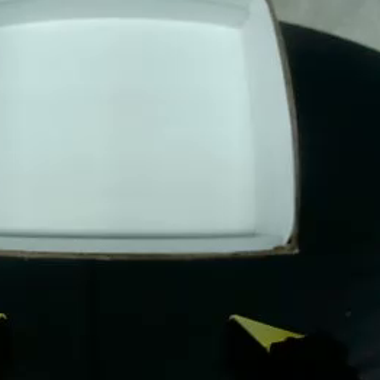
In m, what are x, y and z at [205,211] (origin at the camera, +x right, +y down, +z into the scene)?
(0.018, 0.024, 0.361)

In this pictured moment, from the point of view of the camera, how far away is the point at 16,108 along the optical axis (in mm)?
317

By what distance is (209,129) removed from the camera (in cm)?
36.9

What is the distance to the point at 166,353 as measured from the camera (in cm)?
34.3

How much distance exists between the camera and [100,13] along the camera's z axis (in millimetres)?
339

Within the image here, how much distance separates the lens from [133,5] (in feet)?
1.093

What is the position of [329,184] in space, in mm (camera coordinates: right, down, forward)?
(202, -9, 408)

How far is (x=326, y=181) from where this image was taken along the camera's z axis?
40.7 centimetres

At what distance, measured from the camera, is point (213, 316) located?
0.359 m

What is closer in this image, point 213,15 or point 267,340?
point 267,340

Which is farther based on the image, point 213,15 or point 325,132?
point 325,132

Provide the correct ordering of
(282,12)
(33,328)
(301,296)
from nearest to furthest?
(33,328), (301,296), (282,12)

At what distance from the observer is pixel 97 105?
13.38 inches

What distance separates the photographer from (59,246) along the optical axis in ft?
0.880

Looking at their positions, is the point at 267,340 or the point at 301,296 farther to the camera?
the point at 301,296

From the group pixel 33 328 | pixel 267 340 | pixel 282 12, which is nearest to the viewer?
pixel 267 340

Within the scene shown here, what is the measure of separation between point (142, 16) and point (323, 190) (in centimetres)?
33.6

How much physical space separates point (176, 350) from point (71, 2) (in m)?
0.453

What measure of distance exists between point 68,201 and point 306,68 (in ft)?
1.250

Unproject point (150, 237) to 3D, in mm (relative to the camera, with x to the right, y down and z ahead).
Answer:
(-45, 54, 345)

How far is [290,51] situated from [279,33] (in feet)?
0.437

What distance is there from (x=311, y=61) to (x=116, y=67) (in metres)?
0.289

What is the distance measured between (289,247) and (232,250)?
0.058m
